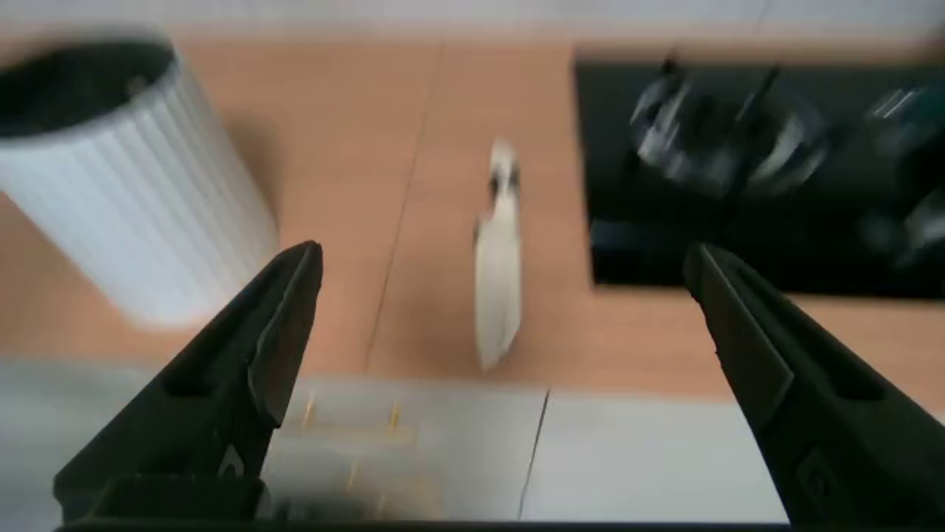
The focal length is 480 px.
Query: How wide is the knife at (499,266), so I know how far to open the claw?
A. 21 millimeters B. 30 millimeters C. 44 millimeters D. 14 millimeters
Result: C
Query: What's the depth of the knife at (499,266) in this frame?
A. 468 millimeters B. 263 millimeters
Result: A
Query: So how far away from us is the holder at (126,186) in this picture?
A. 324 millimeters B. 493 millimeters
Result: A
